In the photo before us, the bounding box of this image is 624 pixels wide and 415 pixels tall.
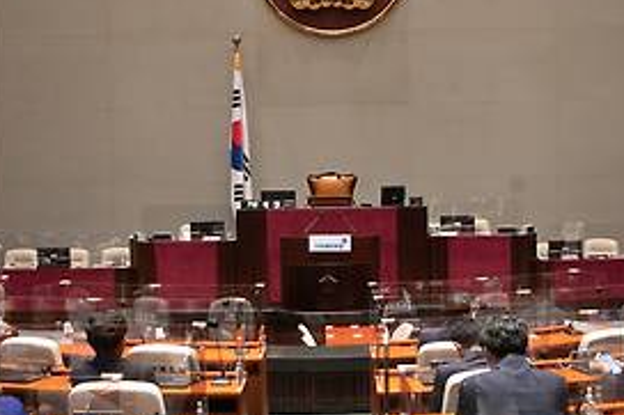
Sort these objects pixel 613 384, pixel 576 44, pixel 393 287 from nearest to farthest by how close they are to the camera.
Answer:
pixel 613 384 < pixel 393 287 < pixel 576 44

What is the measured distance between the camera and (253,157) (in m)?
14.0

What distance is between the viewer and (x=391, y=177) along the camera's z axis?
14.0 meters

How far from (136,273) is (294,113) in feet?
11.4

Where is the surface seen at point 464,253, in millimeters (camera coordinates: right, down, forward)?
(1442, 433, 11187)

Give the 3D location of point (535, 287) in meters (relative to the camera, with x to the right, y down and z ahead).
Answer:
(2.07, 0.74, 10.93)

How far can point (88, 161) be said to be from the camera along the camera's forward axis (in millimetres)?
14065

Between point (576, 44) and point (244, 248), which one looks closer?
point (244, 248)

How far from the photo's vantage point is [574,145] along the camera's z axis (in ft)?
45.8

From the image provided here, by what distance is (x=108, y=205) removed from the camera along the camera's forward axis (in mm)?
14055

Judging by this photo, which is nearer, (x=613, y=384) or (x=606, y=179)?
(x=613, y=384)

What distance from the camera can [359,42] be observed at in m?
14.0

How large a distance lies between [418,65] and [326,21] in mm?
1192

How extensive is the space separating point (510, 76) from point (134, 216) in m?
4.72

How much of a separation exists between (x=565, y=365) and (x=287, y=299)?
184 inches

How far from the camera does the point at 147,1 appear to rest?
1396 cm

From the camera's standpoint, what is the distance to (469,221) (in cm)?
1183

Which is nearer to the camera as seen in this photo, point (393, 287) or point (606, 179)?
point (393, 287)

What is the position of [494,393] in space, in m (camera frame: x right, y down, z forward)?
(0.66, 0.67, 4.29)

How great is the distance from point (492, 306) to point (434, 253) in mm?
2287

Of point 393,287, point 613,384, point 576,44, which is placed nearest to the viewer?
point 613,384

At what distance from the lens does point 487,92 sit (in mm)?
13956

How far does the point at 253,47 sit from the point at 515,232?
4.21m
